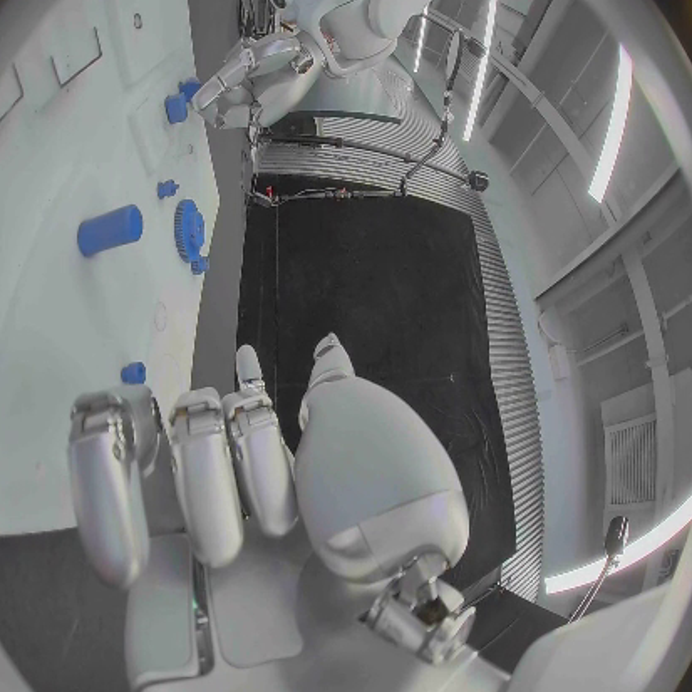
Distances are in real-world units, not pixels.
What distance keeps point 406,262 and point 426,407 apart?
55.7 centimetres

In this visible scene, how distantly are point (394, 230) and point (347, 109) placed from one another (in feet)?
2.038

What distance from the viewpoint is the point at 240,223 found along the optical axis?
0.588 m

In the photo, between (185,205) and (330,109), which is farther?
(330,109)

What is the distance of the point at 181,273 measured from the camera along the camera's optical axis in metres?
0.220

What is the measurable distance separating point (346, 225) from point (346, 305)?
0.335 metres

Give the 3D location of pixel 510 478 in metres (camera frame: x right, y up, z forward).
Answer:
(0.915, -0.553, 0.981)

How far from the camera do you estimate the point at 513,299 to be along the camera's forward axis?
4.287 ft

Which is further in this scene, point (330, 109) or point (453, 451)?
point (453, 451)

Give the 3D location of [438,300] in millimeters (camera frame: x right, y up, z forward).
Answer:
(459, 182, 1078)

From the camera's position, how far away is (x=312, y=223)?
975 millimetres

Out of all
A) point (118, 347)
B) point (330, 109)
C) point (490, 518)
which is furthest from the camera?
point (490, 518)

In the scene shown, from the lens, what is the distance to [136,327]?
13.0 centimetres

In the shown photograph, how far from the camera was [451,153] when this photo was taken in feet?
5.185

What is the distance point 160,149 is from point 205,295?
0.213 m

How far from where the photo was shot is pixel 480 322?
3.745ft

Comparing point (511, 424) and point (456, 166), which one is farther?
point (456, 166)

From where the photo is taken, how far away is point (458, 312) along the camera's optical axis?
1104 millimetres

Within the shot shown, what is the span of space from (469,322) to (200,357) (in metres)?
1.207

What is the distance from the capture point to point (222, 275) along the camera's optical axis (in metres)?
0.424

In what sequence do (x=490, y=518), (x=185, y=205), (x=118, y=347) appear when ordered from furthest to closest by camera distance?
(x=490, y=518) > (x=185, y=205) > (x=118, y=347)

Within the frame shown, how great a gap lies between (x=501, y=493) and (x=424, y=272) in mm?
1006

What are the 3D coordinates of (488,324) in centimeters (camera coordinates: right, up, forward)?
(81.4, 10.7, 116.3)
